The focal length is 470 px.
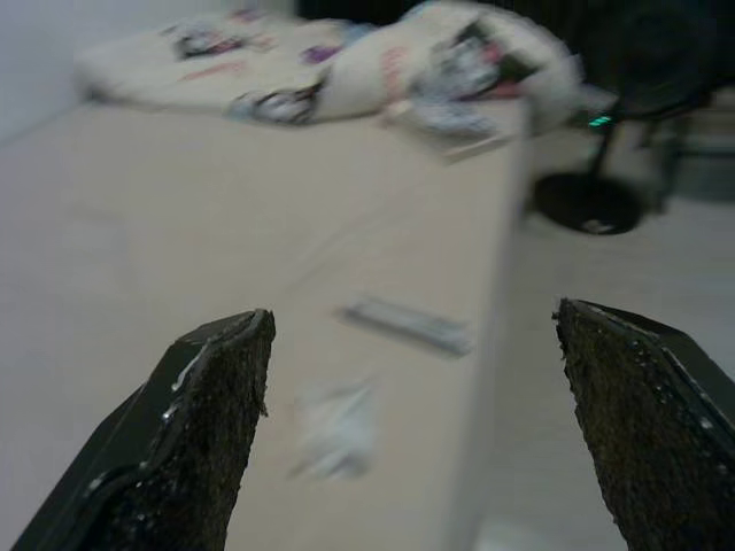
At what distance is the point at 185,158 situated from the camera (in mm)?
794

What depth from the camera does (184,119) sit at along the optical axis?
0.873 m

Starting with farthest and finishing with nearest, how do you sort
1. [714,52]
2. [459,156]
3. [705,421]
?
[714,52] > [459,156] > [705,421]

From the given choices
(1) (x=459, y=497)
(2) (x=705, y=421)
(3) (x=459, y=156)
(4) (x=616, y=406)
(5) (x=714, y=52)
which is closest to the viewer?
(2) (x=705, y=421)

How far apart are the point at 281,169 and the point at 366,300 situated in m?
0.348

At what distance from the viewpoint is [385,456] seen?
1.320 ft

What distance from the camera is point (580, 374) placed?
9.7cm

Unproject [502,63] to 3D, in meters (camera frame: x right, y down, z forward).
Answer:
(0.261, -0.417, 0.933)

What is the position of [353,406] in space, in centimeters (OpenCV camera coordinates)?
(-1.6, 12.1, 43.3)

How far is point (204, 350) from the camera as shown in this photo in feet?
0.255

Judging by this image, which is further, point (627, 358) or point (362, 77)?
point (362, 77)

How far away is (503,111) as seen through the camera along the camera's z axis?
2.998 ft

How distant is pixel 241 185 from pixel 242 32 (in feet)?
1.979

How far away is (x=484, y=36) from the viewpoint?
94.9 centimetres

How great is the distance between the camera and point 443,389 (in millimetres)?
456

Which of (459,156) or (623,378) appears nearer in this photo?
(623,378)

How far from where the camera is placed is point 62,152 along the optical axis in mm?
816

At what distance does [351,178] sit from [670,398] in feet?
2.362

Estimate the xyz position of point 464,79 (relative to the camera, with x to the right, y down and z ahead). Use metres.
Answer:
(0.183, -0.379, 0.920)

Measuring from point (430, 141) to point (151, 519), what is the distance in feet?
2.659

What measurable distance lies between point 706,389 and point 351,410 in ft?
1.268

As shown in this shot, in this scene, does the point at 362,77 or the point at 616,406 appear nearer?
the point at 616,406

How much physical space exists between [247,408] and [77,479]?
0.122ft
